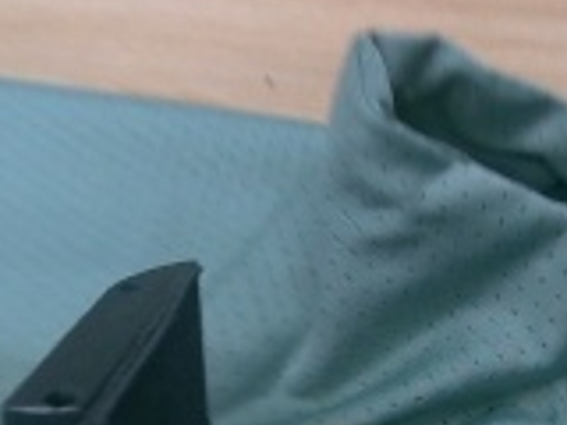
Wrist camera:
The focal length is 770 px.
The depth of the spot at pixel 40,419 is 66 mm.
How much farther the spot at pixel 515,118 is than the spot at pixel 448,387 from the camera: 30 mm.
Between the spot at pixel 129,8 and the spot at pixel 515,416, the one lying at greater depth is the spot at pixel 129,8.
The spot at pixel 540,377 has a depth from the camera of 91 mm.
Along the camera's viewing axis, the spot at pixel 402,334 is 96 mm out.
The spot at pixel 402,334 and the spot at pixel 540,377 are 18 mm apart.
